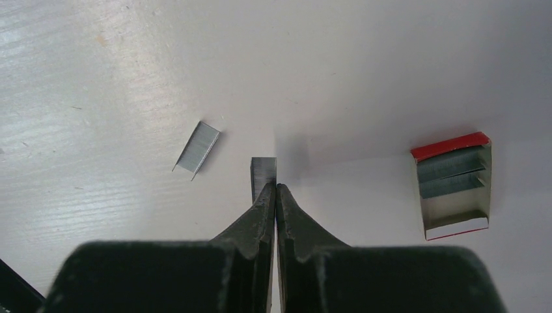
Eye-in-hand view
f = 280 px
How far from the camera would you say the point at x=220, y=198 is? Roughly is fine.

178 mm.

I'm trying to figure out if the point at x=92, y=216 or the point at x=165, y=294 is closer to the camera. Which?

The point at x=165, y=294.

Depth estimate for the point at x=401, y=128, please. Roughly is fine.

149 mm.

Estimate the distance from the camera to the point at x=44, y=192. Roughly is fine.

178 mm.

